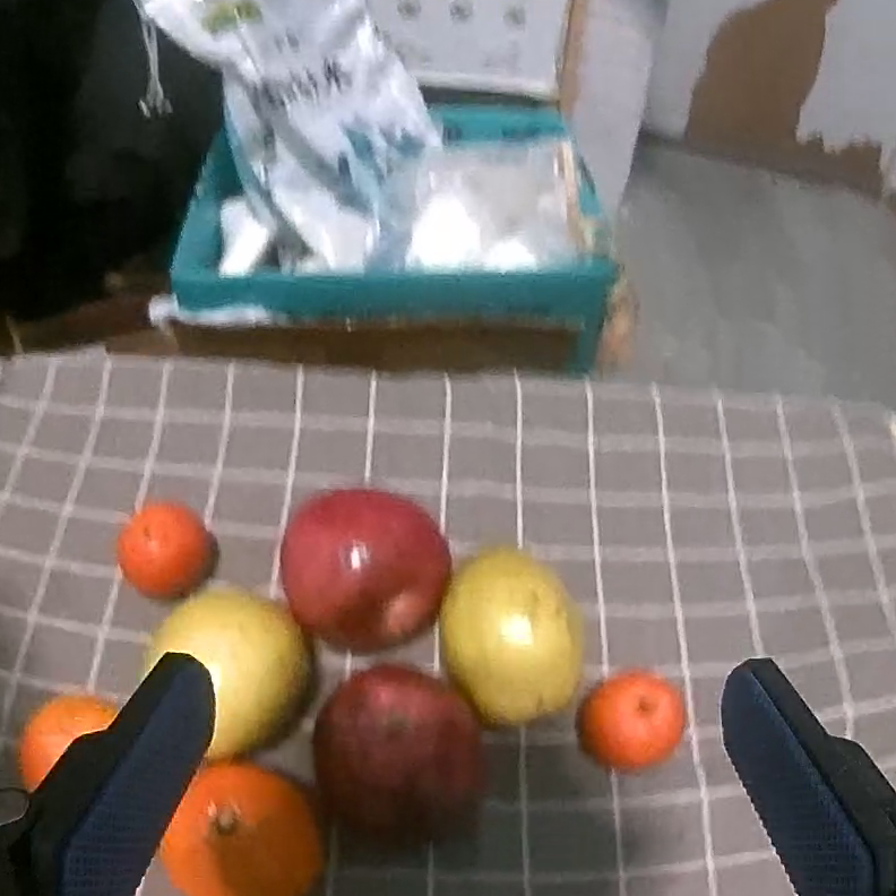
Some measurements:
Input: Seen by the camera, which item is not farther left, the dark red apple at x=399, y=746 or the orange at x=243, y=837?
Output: The dark red apple
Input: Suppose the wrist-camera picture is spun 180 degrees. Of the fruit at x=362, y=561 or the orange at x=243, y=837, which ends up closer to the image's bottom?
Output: The fruit
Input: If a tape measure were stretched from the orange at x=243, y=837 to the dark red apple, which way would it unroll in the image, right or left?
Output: Right
